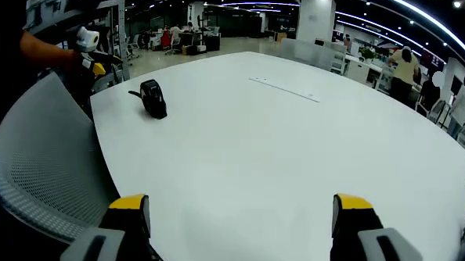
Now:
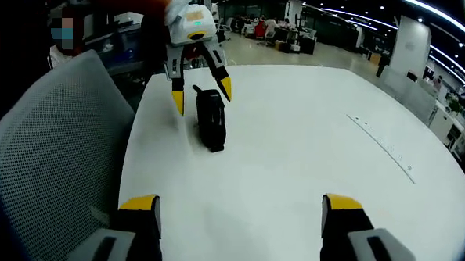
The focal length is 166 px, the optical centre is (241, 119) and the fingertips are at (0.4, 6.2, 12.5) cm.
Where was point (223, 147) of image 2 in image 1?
[167, 114]
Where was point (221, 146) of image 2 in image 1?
[165, 113]
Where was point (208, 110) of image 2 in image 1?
[151, 90]
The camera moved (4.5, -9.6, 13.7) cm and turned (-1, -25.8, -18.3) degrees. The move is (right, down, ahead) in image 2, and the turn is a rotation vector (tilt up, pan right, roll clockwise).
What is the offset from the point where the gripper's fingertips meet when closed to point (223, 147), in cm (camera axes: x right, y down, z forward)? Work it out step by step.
Match in image 1: (167, 114)
Lens distortion: small
Without the rotation = (167, 114) rotated by (1, 25.8, 18.3) degrees = (250, 102)
Shift in y = 102 − 147 = -45 px
Pixels from centre = 102 − 119 = -17 px
Depth = (focal length × move down − pixels from centre × move ahead) ÷ shift = (166 × (-9.6) − (-17) × 13.7) ÷ (-45) = (-1593.6 − (-232.9)) ÷ (-45) = -1360.7 ÷ (-45) = 30.2 cm
Right of the camera = (x − centre x) × depth ÷ focal length = (223 − 241) × 30.2 ÷ 166 = -3.3 cm
Down from the camera = (y − centre y) × depth ÷ focal length = (147 − 119) × 30.2 ÷ 166 = 5.1 cm
From the fingertips = (right, down, depth) − fingertips = (-3.3, 5.1, 30.2) − (0.4, 6.2, 12.5) = (-3.7, -1.1, 17.7) cm
Would closing now pinch that exact spot? no
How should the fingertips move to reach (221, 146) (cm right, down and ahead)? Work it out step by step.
Match in image 1: (165, 113)
Lens distortion: small
Without the rotation = (165, 113) rotated by (1, 25.8, 18.3) degrees = (249, 101)
Shift in y = 101 − 146 = -45 px
Pixels from centre = 101 − 119 = -18 px
Depth = (focal length × move down − pixels from centre × move ahead) ÷ shift = (166 × (-9.6) − (-18) × 13.7) ÷ (-45) = (-1593.6 − (-246.6)) ÷ (-45) = -1347 ÷ (-45) = 29.9 cm
Right of the camera = (x − centre x) × depth ÷ focal length = (221 − 241) × 29.9 ÷ 166 = -3.6 cm
Down from the camera = (y − centre y) × depth ÷ focal length = (146 − 119) × 29.9 ÷ 166 = 4.9 cm
From the fingertips = (right, down, depth) − fingertips = (-3.6, 4.9, 29.9) − (0.4, 6.2, 12.5) = (-4.0, -1.3, 17.4) cm
Would closing now pinch that exact spot? no
